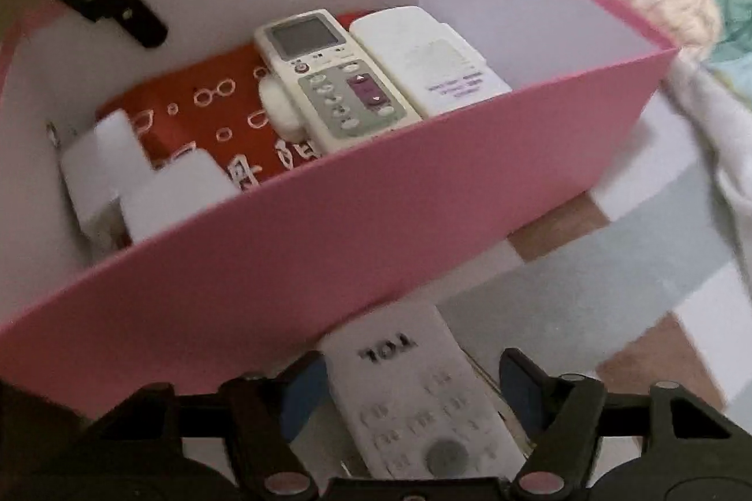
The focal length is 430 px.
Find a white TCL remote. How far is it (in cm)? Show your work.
Pixel: (419, 398)
Edge pixels: (353, 440), (477, 376)
Apparent size = sqrt((477 - 353)^2 + (440 - 376)^2) = 140 px
Actual size: about 5.5 cm
Distance from the camera = focal length * actual size / apparent size = 430 * 5.5 / 140 = 16.9 cm
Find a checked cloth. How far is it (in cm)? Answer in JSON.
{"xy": [610, 299], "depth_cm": 21.2}
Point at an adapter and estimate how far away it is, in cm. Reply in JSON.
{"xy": [183, 196], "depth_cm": 16.4}
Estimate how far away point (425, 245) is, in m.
0.165
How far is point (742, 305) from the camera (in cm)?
21.0
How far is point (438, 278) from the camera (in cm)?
20.6
